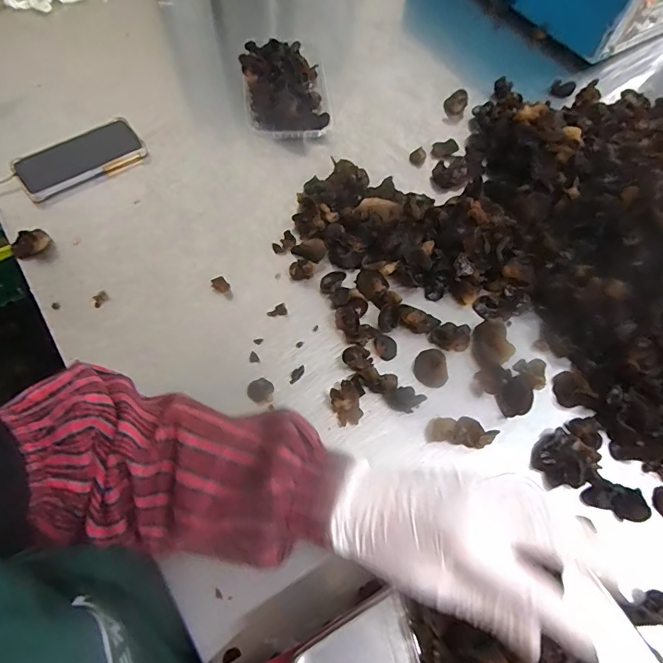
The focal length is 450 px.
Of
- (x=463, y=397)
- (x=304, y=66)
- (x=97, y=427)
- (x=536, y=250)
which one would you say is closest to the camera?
(x=97, y=427)

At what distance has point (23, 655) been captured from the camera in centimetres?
20.5

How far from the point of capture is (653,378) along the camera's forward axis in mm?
495

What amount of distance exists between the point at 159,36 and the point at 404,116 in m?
0.527

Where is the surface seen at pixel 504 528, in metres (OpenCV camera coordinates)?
(0.094, 0.107, 0.243)

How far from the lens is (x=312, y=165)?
65.4cm

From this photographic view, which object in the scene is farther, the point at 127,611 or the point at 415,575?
the point at 127,611

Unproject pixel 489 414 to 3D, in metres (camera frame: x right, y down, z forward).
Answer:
(0.175, 0.092, 0.498)

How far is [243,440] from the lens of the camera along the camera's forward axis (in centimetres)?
30.0

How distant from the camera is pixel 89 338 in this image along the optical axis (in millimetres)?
512

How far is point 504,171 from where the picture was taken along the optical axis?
2.099ft

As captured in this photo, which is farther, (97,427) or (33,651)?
(97,427)

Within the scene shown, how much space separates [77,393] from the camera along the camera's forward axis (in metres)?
0.305

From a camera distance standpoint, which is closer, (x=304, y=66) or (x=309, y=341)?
(x=309, y=341)

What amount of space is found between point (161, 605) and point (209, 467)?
0.225 metres

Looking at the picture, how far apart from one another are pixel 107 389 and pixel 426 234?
1.393ft

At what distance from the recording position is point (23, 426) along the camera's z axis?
0.932 feet

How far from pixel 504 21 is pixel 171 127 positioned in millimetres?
666

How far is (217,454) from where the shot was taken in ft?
0.960

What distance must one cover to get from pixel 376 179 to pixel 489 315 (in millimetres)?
261

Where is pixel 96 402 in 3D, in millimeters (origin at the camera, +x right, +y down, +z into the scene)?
(-160, 49, 305)

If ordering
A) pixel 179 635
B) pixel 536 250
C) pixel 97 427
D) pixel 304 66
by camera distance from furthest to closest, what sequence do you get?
pixel 304 66 > pixel 536 250 > pixel 179 635 > pixel 97 427

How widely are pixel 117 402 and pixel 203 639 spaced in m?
0.230
